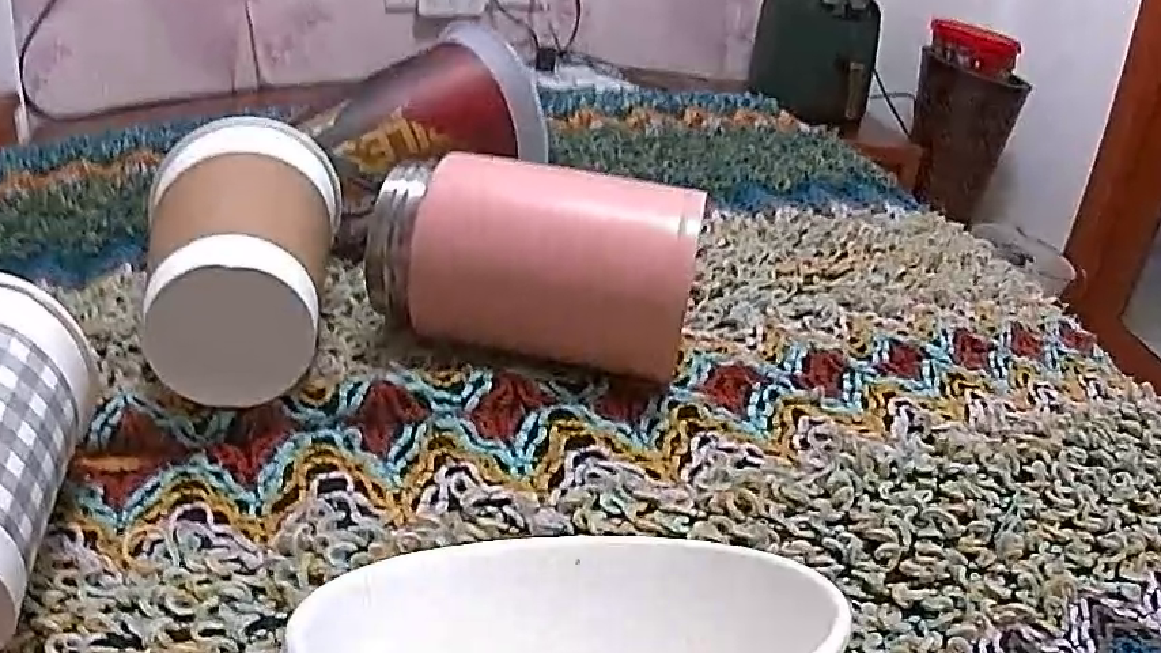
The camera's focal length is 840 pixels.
1. For my lab report, what is the width of the pink tumbler at (487, 250) in mm? Leave out the unit.
60
2. The pink tumbler at (487, 250) length in mm? Leave out the unit.
103
3. What is the distance between the knitted zigzag cloth at (1069, 588) and the pink tumbler at (487, 250), measured point to point in mm? Leave out the unit.
207
4. what is distance of the pink tumbler at (487, 250) to the camera
I need it in mm. Leave out the unit.
249
5. What's the camera depth reading for the knitted zigzag cloth at (1069, 588) in mm? Leave out the unit.
218
